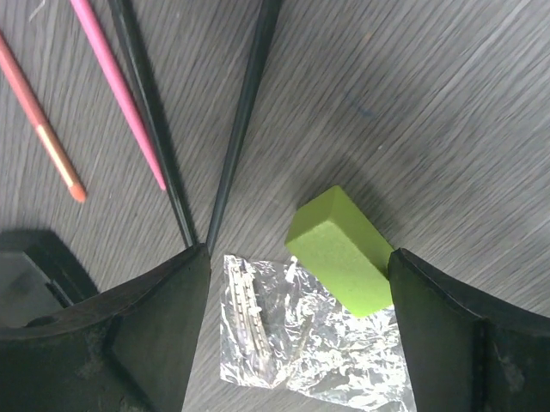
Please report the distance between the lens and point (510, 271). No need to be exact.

About 0.16 m.

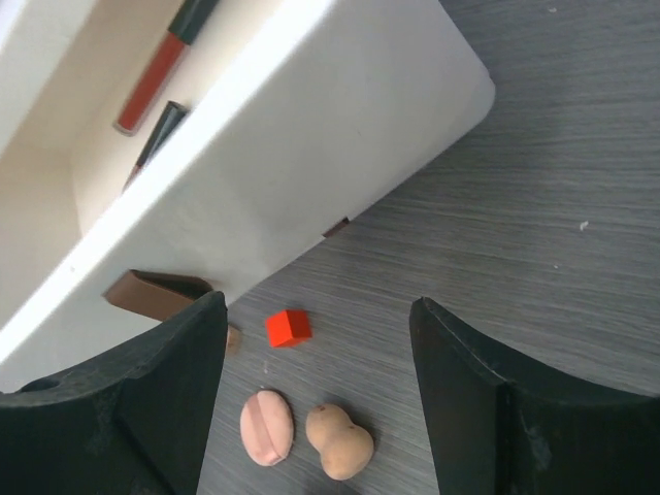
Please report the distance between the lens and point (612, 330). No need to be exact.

About 0.24 m.

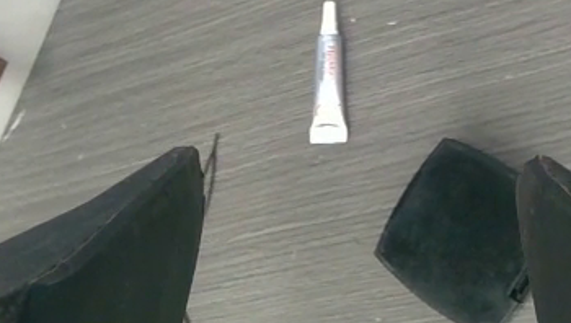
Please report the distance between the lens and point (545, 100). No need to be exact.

About 0.30 m.

